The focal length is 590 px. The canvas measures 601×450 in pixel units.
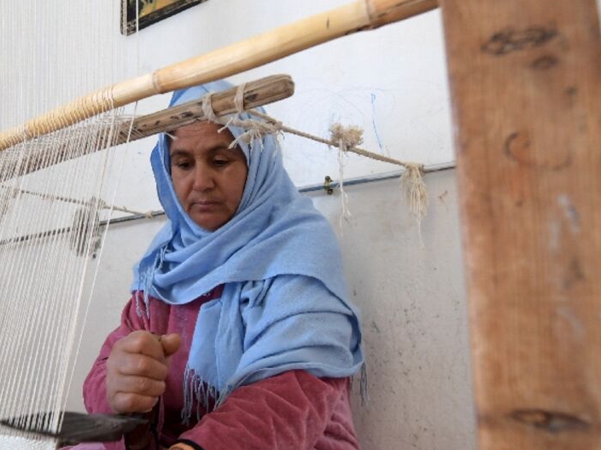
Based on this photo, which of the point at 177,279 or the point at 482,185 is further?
the point at 177,279

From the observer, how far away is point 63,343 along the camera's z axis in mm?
828

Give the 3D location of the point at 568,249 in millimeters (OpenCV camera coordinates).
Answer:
(149, 15, 363)

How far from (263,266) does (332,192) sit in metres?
0.64

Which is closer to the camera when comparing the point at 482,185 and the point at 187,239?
the point at 482,185

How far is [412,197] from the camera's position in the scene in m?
1.57

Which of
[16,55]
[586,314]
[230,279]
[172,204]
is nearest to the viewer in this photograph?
[586,314]

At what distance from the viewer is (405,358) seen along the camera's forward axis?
1602 mm

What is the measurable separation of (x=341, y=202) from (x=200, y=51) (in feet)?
2.78

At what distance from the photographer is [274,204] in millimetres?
1275

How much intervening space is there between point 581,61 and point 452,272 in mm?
1217

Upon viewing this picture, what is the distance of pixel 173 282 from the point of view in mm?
1270

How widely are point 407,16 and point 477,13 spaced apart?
0.31 metres

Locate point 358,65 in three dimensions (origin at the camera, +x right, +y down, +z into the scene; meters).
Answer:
(0.16, -0.46, 1.77)

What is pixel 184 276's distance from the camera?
1247mm

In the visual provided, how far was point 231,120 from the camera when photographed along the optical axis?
103cm

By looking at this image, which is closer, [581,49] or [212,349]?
[581,49]

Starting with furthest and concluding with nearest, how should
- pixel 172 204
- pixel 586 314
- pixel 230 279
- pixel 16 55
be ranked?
pixel 16 55 → pixel 172 204 → pixel 230 279 → pixel 586 314

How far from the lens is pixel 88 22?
2.17 m

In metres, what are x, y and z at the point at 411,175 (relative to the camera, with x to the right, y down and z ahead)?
(0.28, -0.12, 1.59)

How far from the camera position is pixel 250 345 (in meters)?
1.08

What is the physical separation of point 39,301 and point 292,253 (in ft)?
1.56

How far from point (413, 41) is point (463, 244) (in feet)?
4.58
